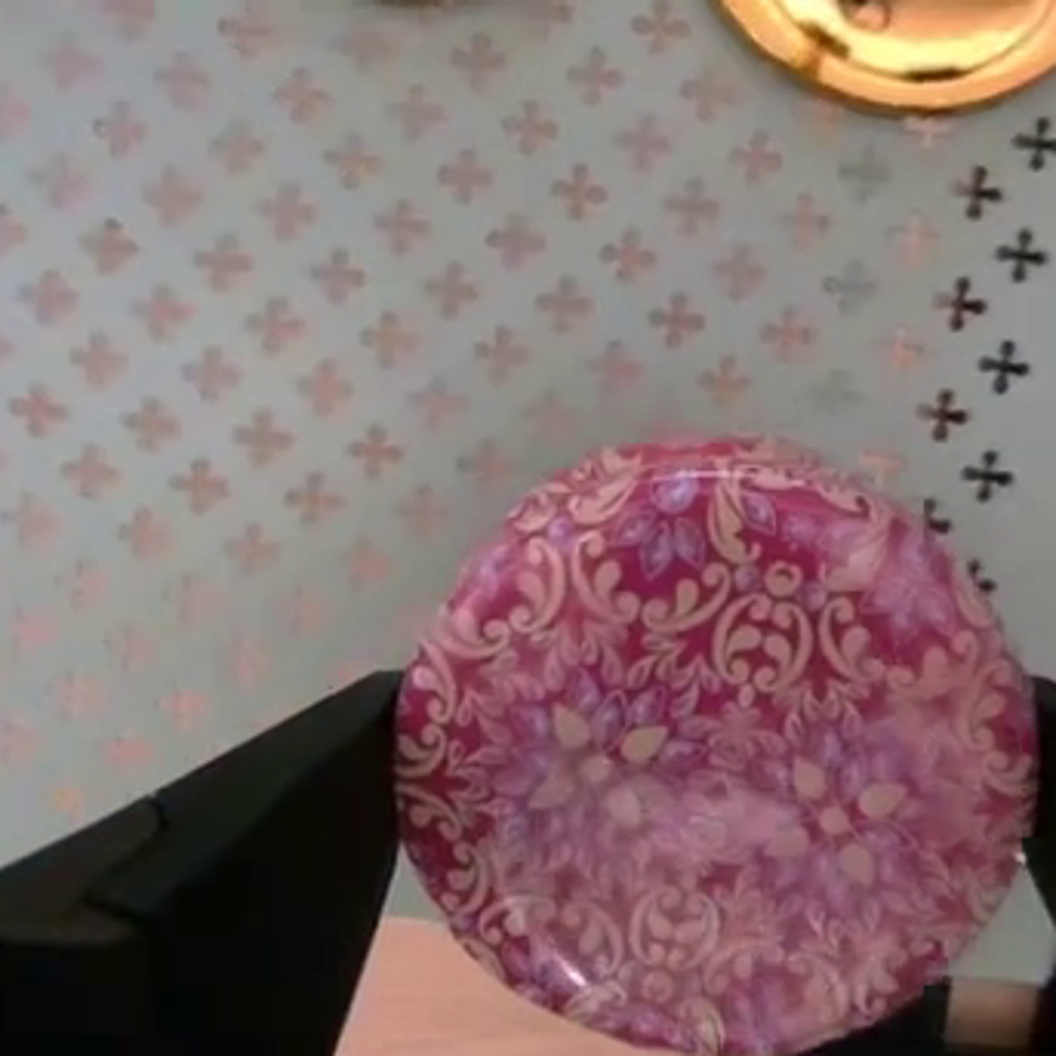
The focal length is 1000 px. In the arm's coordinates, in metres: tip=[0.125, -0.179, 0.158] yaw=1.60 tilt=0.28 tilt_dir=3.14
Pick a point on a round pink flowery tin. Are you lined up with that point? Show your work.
Round pink flowery tin: at (715, 749)
Where the gripper would land: (719, 718)
Gap right in the image ≈ -0.003 m
Gap up in the image ≈ 0.002 m
Image right, in the arm's axes = (cos(yaw), sin(yaw)) = (cos(1.60), sin(1.60)) = (-0.029, 1.000)
Image up, in the arm's axes = (-sin(yaw), cos(yaw)) = (-1.000, -0.029)
Move = gap right × image right + gap up × image up = -0.003 × (-0.029, 1.000) + 0.002 × (-1.000, -0.029) = (-0.002, -0.003) m
Goal = tip + move = (0.125, -0.179) + (-0.002, -0.003) = (0.123, -0.182) m
Length of the move = √((-0.002)² + (-0.003)²) = 0.004 m
Lined up (within 0.02 m)? 0.004 < 0.02, so yes
